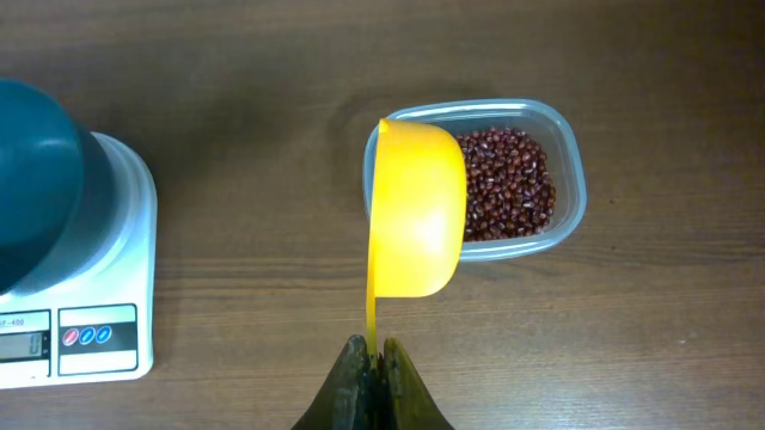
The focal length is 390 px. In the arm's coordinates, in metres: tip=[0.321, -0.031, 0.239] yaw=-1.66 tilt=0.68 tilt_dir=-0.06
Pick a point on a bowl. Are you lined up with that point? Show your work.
Bowl: pixel (460, 117)
Going straight down, the gripper lands at: (385, 326)
Gap right in the picture: about 0.060 m
Gap up in the picture: about 0.161 m
Picture right, in the arm's axes = (cos(yaw), sin(yaw)) = (cos(-1.66), sin(-1.66)) = (-0.089, -0.996)
Picture up, in the arm's axes = (-sin(yaw), cos(yaw)) = (0.996, -0.089)
Move = gap right * picture right + gap up * picture up = 0.060 * (-0.089, -0.996) + 0.161 * (0.996, -0.089) = (0.155, -0.074) m
New position = tip + move = (0.321, -0.031) + (0.155, -0.074) = (0.476, -0.105) m
Length of the move = sqrt(0.155^2 + (-0.074)^2) = 0.172 m
Lined up (within 0.02 m)? 0.172 >= 0.02, so no
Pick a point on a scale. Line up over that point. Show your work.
Scale: pixel (75, 326)
Going straight down, the gripper lands at: (385, 326)
Gap right in the picture: about -0.261 m
Gap up in the picture: about -0.002 m
Picture right, in the arm's axes = (cos(yaw), sin(yaw)) = (cos(-1.66), sin(-1.66)) = (-0.089, -0.996)
Picture up, in the arm's axes = (-sin(yaw), cos(yaw)) = (0.996, -0.089)
Move = gap right * picture right + gap up * picture up = -0.261 * (-0.089, -0.996) + (-0.002) * (0.996, -0.089) = (0.021, 0.260) m
New position = tip + move = (0.321, -0.031) + (0.021, 0.260) = (0.342, 0.229) m
Length of the move = sqrt(0.021^2 + 0.260^2) = 0.261 m
Lined up to begin with (within 0.02 m)? 0.261 >= 0.02, so no
